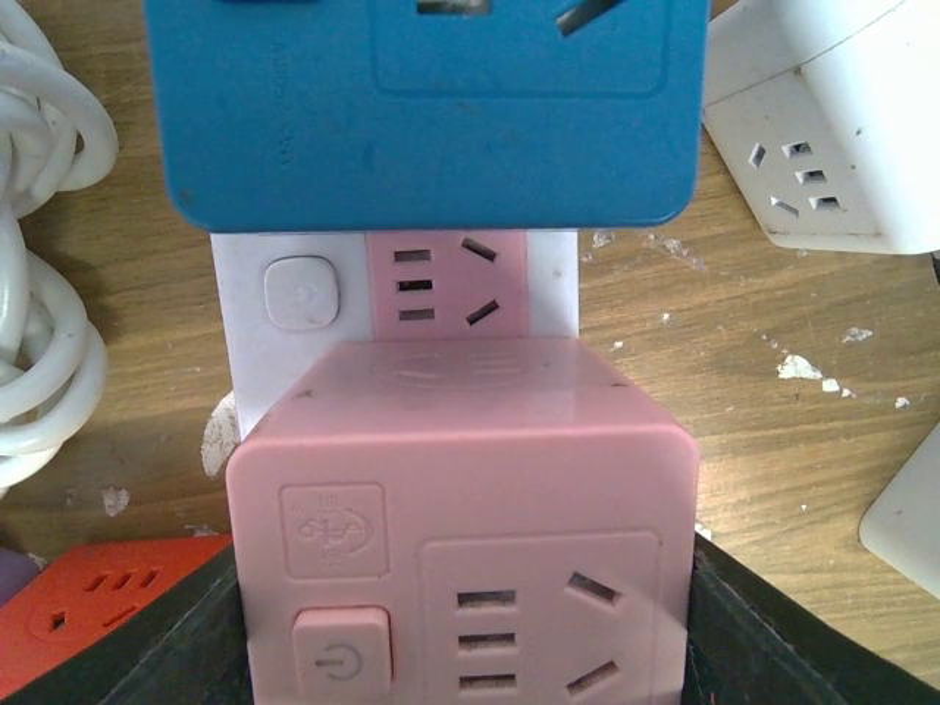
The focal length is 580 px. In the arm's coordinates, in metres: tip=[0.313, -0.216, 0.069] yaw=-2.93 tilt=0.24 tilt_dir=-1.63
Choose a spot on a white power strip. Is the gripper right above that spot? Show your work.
White power strip: pixel (824, 118)
Going straight down, the gripper lands at: (472, 565)
Gap right in the image ≈ 0.066 m
Gap up in the image ≈ 0.073 m
Image right, in the arm's axes = (cos(yaw), sin(yaw)) = (cos(-2.93), sin(-2.93)) = (-0.978, -0.210)
Image up, in the arm's axes = (-sin(yaw), cos(yaw)) = (0.210, -0.978)
Move = gap right × image right + gap up × image up = 0.066 × (-0.978, -0.210) + 0.073 × (0.210, -0.978) = (-0.049, -0.085) m
New position = tip + move = (0.313, -0.216) + (-0.049, -0.085) = (0.264, -0.301) m
Distance to move = √((-0.049)² + (-0.085)²) = 0.098 m
Lined up (within 0.02 m)? 0.098 ≥ 0.02, so no
